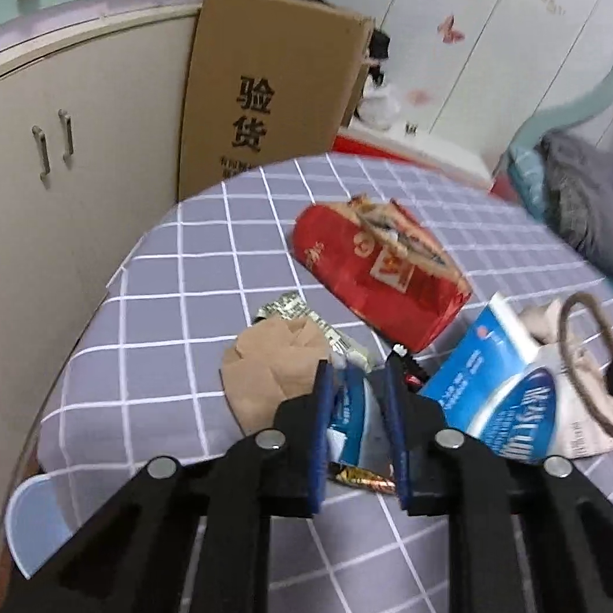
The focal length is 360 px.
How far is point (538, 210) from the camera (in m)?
1.256
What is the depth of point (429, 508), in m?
0.067
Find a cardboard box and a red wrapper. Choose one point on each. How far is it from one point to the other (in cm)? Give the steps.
Cardboard box: at (273, 68), depth ~ 78.3 cm
Red wrapper: at (367, 251), depth ~ 23.4 cm
Offset across the image ~ 57.2 cm
Depth offset = 78.3 - 23.4 = 54.9 cm
Distance = sqrt(offset across the image**2 + depth offset**2) = sqrt(57.2**2 + 54.9**2) = 79.3 cm
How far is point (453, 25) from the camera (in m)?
1.183
